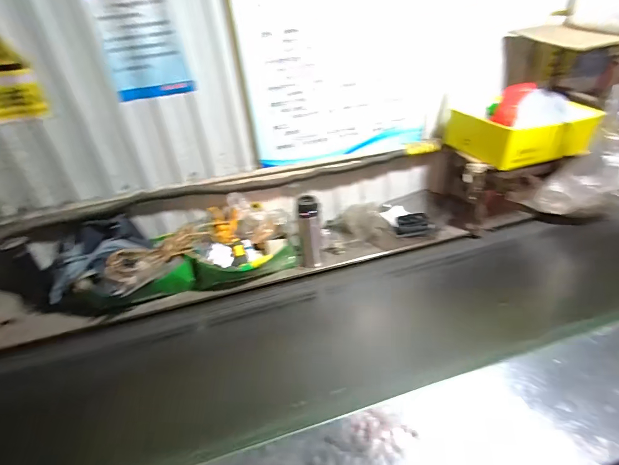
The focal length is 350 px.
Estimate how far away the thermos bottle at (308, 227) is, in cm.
112.6
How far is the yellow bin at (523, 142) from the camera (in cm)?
108.0
